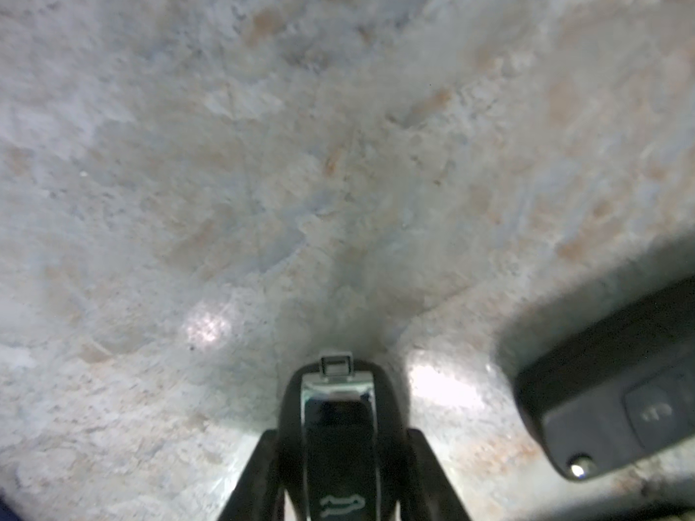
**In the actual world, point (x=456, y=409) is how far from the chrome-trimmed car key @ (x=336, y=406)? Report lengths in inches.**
Just about 1.7 inches.

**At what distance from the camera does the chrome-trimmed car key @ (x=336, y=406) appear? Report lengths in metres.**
0.073 metres from the camera.

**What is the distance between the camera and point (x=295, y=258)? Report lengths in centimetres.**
8.4 centimetres or so.

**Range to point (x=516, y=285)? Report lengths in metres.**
Roughly 0.087 metres from the viewpoint.

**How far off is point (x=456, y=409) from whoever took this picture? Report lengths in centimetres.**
That's 9.8 centimetres.

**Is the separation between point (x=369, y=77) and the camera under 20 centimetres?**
yes

